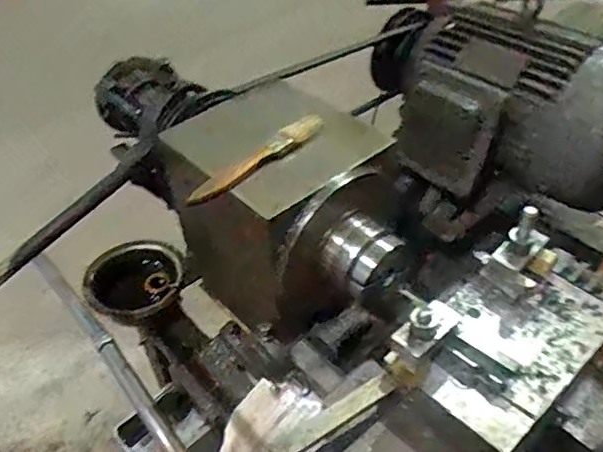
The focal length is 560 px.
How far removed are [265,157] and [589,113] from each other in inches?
14.91

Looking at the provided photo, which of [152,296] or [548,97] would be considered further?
[152,296]

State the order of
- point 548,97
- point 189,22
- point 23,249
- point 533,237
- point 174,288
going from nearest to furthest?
point 533,237, point 23,249, point 548,97, point 174,288, point 189,22

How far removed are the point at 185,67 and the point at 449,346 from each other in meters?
1.083

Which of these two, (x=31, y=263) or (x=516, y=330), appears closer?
(x=516, y=330)

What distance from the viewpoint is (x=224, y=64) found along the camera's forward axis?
144.7 centimetres

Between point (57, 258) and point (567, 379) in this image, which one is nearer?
point (567, 379)

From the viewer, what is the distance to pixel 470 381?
0.442 m

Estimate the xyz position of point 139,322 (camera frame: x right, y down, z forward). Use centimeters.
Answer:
(-21.6, 12.8, 73.9)

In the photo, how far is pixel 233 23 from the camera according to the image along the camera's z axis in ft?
4.318

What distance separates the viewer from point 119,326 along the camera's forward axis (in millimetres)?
724

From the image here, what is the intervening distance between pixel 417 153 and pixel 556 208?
0.281 metres

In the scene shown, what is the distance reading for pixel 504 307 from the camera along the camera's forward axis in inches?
19.29

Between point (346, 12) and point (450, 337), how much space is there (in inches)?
46.55

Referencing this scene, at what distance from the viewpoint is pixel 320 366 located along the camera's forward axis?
564 millimetres

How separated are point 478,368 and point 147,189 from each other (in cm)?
43.4

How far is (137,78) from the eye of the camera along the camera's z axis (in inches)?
28.11

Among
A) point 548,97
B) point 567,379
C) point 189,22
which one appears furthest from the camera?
point 189,22

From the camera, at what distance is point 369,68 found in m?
0.817

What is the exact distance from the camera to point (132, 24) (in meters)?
1.060

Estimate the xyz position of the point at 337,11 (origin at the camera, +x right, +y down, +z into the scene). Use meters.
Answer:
(0.092, -0.551, 1.440)

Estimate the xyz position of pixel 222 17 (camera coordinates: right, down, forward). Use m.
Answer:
(-0.180, -0.474, 1.267)

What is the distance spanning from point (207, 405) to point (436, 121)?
1.480ft
